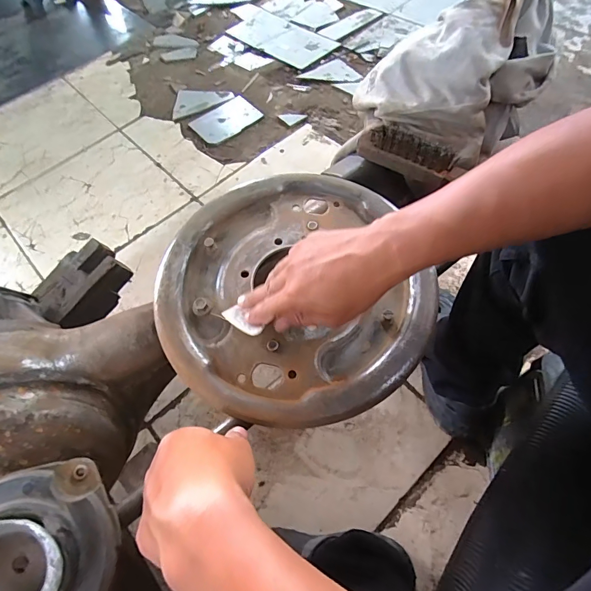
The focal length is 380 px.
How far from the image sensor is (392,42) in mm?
1190

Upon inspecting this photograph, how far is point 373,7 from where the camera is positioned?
1.28 metres

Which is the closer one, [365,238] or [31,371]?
[365,238]

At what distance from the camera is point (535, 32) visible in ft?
1.46

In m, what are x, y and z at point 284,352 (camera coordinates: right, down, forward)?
(-0.011, 0.058, 0.387)

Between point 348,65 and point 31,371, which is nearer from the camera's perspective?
point 31,371

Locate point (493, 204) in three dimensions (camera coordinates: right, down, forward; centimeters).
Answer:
(14.3, -6.6, 27.5)

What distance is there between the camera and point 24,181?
0.98 meters

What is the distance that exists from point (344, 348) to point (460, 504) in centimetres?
42.2

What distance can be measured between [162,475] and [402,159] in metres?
0.42

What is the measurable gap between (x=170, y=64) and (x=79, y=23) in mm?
458

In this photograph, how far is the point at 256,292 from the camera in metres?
0.38

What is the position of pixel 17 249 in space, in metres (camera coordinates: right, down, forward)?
(-0.654, -0.108, 0.893)

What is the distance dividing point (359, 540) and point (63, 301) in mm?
557

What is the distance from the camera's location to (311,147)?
40.08 inches

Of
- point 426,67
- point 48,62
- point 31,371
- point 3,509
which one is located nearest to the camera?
point 3,509

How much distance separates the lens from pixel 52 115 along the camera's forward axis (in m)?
1.08

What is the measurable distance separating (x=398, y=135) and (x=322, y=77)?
0.84m

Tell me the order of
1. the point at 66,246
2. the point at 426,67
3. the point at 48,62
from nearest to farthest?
the point at 426,67 → the point at 66,246 → the point at 48,62

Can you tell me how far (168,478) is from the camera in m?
0.23

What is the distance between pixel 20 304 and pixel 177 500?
0.45m

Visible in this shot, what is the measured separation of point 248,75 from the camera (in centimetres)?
118.9

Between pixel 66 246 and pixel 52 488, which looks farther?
pixel 66 246
